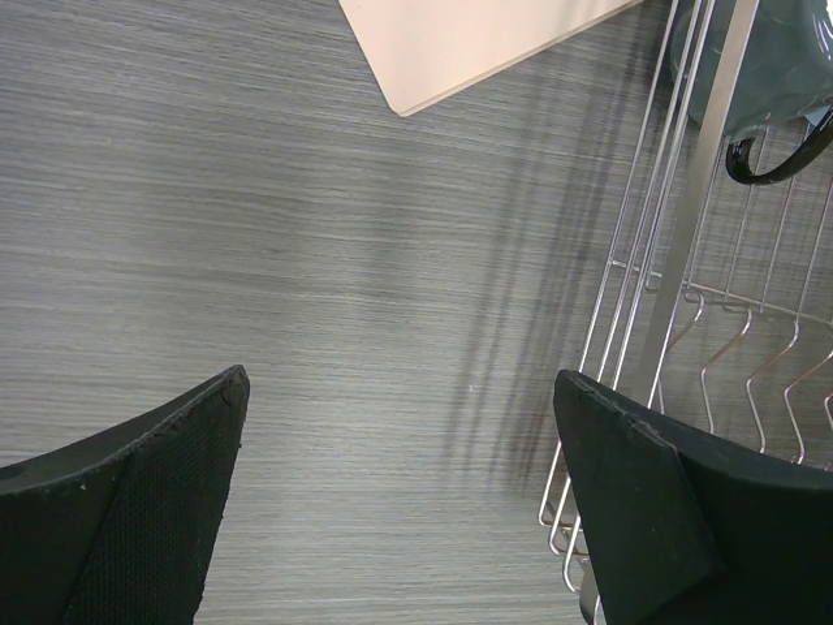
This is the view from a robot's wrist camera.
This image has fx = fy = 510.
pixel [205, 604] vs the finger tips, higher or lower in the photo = lower
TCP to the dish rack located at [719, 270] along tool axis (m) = 0.169
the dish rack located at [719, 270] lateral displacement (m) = right: 0.217
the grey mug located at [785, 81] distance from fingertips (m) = 0.251
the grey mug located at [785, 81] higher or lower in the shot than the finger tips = higher
